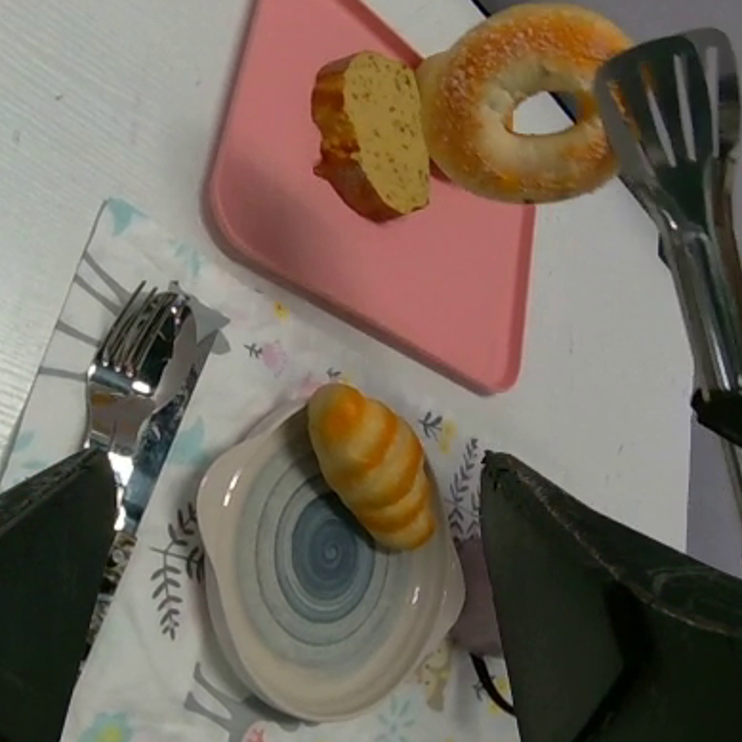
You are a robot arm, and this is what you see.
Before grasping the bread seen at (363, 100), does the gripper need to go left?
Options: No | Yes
No
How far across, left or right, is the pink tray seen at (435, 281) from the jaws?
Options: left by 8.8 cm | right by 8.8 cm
right by 8.8 cm
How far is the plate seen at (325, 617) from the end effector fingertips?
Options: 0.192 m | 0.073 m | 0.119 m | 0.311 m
0.311 m
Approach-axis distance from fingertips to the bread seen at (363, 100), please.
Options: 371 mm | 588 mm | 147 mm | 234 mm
371 mm
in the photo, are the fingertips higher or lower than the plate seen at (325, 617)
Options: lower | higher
higher
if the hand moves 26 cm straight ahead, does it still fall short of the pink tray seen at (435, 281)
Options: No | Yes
Yes
